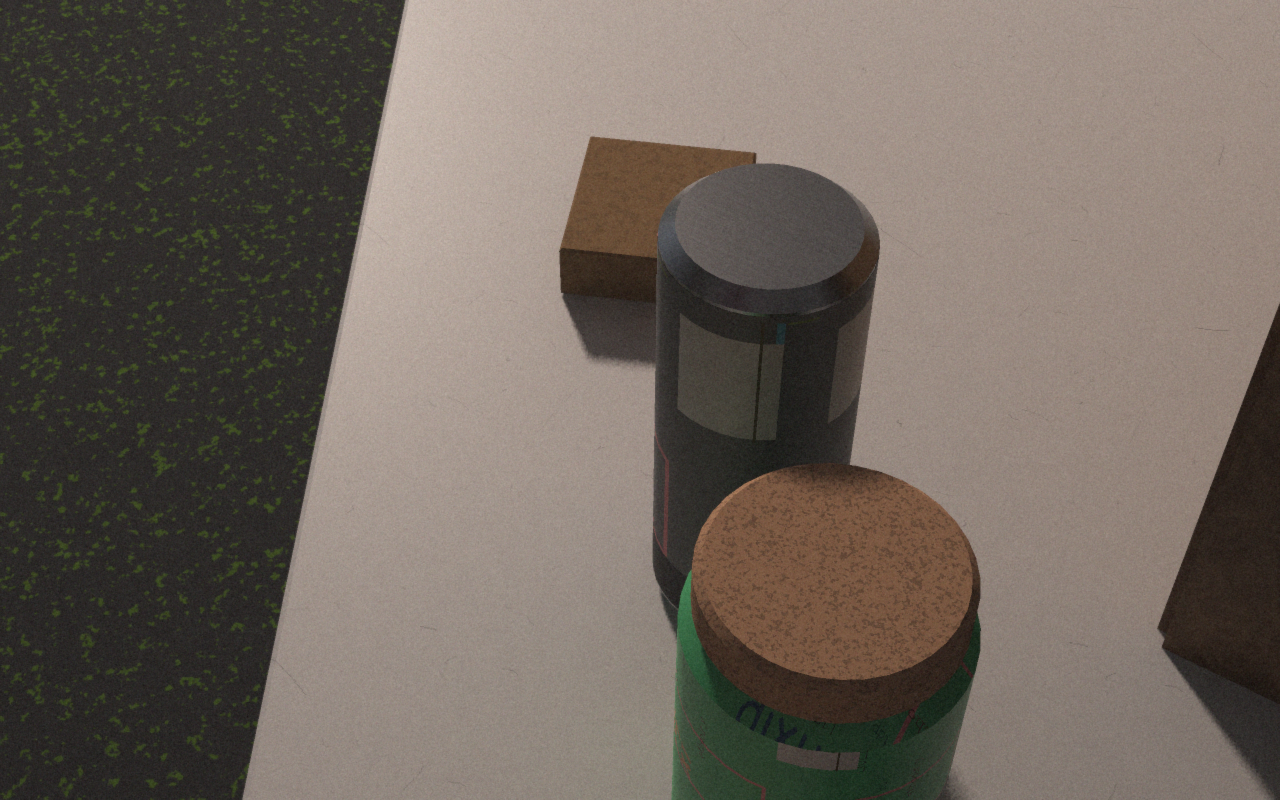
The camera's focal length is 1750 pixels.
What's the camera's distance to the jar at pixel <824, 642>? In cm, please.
36.1cm
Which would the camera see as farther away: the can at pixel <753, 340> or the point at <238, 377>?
The point at <238, 377>
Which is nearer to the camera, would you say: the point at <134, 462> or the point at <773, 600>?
The point at <773, 600>
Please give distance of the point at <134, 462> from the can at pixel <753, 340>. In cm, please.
117.8cm
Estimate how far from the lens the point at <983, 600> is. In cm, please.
50.7cm
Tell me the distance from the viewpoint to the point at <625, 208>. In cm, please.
59.2cm
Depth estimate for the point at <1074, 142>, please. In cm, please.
64.9cm
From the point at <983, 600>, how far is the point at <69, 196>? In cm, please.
141.0cm
